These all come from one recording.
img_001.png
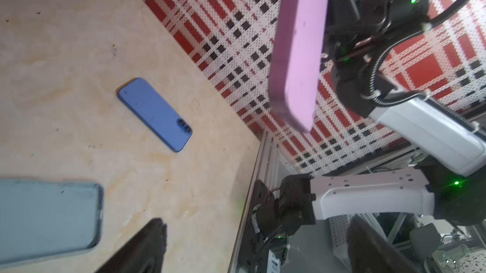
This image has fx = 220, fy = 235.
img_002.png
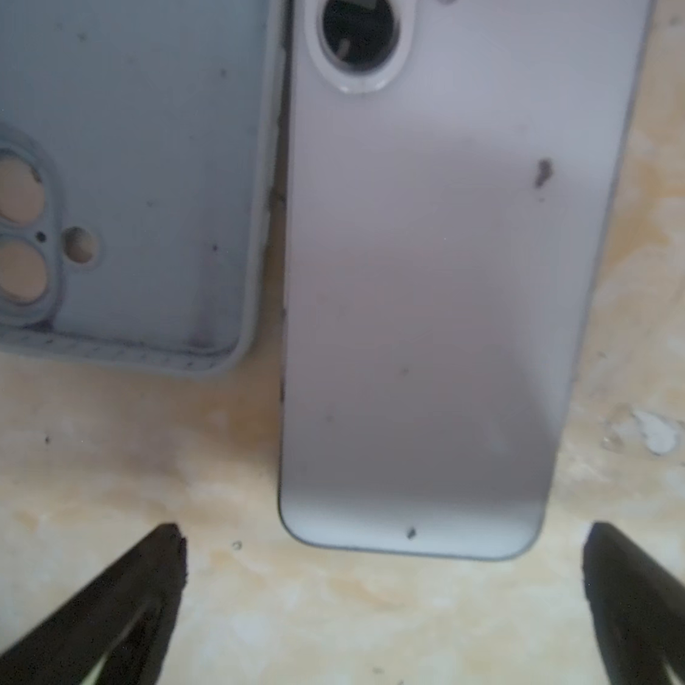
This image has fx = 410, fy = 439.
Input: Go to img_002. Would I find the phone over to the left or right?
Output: right
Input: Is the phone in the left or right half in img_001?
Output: left
